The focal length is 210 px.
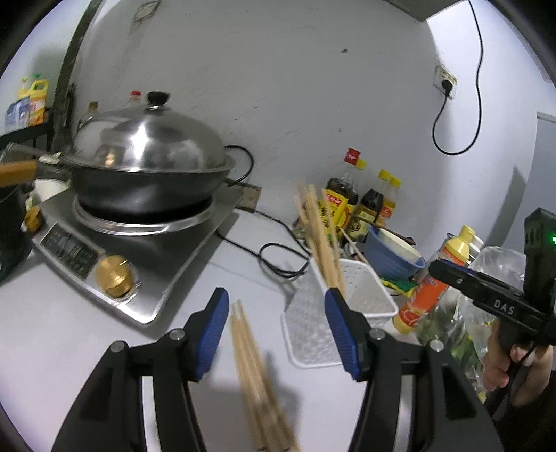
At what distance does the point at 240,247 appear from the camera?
44.0 centimetres

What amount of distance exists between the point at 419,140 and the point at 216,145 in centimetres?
56.1

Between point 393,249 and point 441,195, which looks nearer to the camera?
point 393,249

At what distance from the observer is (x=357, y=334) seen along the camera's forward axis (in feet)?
0.254

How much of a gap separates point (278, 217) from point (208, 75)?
0.470 metres

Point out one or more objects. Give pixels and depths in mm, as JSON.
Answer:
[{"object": "holder", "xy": [361, 302], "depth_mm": 280}, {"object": "lidded wok", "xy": [146, 153], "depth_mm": 215}, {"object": "induction cooker", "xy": [149, 264], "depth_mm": 214}]

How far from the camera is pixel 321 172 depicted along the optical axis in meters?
0.559

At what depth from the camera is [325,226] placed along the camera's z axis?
0.490 metres

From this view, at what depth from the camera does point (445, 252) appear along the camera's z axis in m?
0.277

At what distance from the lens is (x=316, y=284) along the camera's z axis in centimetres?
23.3

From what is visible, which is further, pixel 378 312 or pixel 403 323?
pixel 403 323

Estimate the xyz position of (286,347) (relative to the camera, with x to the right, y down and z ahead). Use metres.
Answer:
(0.015, 0.152, 0.267)

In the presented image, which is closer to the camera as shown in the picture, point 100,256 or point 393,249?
point 100,256

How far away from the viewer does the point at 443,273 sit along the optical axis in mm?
162

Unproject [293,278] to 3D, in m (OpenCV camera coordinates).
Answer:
(0.036, 0.080, 0.407)

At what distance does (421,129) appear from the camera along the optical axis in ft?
1.509

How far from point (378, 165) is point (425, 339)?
464 mm

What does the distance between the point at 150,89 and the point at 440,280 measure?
791 millimetres
